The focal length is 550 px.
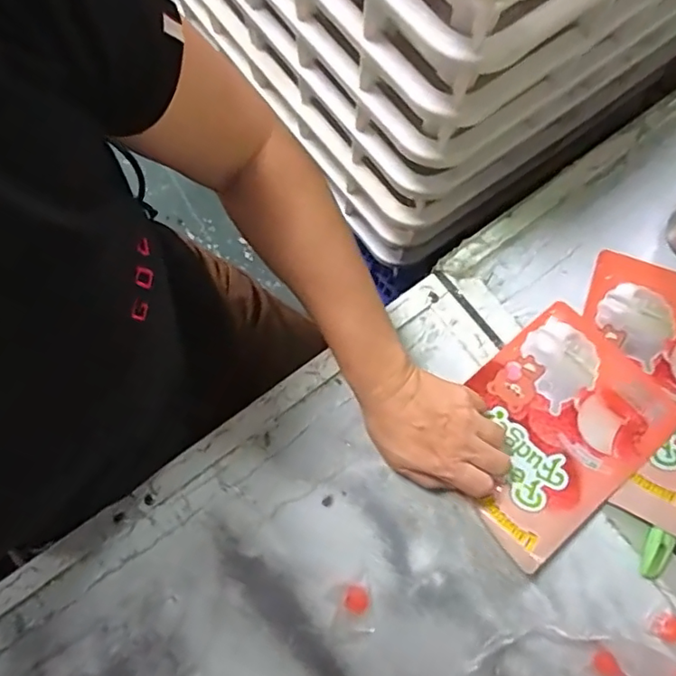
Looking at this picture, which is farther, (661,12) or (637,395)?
(661,12)

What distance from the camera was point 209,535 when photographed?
48.2 cm

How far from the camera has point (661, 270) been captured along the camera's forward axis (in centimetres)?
56.5

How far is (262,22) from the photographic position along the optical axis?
2.043ft

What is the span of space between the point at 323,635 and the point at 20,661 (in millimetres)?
255

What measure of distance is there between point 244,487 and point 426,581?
181 mm

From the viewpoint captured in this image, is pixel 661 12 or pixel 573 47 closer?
pixel 573 47

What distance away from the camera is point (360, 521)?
49.2 centimetres

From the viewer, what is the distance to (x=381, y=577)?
47.6 cm

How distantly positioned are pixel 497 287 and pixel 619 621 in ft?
1.043

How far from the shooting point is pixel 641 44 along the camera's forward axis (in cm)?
60.0

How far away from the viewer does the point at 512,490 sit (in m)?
0.497

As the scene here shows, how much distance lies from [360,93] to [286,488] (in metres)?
0.378

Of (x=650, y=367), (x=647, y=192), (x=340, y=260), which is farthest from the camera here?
(x=647, y=192)

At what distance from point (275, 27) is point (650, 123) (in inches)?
16.87

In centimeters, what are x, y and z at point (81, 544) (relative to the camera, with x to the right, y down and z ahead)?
(-22.5, 18.1, 47.2)

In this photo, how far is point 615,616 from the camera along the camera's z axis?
1.559ft

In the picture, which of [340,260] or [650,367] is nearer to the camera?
[340,260]

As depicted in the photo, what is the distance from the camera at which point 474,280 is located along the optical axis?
22.09 inches

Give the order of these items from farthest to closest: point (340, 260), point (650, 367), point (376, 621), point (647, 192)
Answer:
1. point (647, 192)
2. point (650, 367)
3. point (376, 621)
4. point (340, 260)

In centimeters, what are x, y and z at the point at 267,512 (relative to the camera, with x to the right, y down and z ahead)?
(-6.3, 15.7, 48.9)

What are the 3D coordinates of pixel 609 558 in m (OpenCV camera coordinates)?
(0.241, 0.196, 0.490)

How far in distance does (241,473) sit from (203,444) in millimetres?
44
